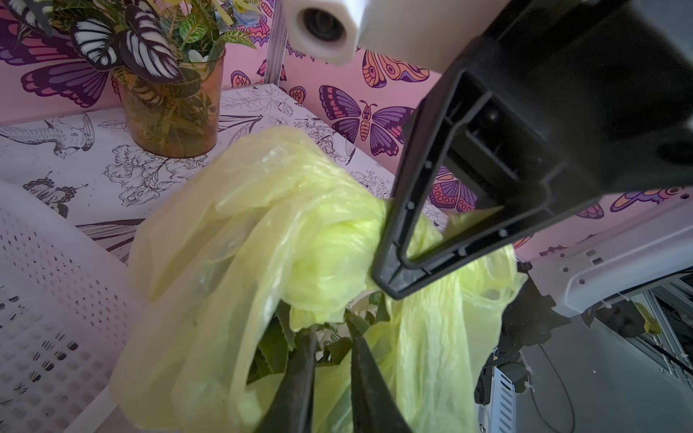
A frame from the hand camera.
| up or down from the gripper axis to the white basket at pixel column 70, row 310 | Down. |
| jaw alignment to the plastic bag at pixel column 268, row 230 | 0.023 metres left, 0.045 metres up. |
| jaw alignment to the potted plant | 0.174 metres left, 0.115 metres up. |
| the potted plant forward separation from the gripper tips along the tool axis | 0.223 metres. |
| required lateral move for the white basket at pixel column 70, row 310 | Left. |
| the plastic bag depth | 0.084 metres. |
